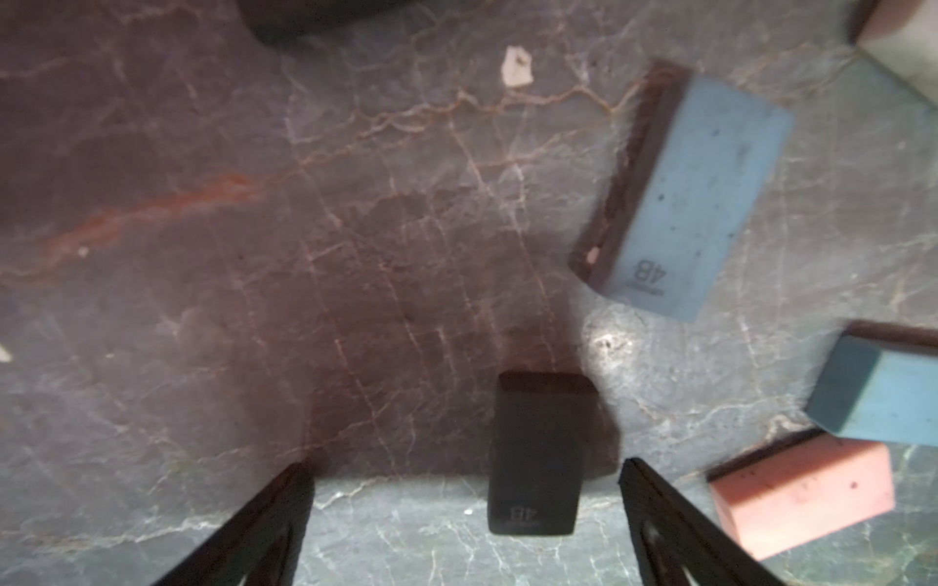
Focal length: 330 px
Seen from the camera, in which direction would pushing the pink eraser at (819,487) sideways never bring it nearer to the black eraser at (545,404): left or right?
right
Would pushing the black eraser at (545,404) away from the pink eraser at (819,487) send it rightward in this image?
no
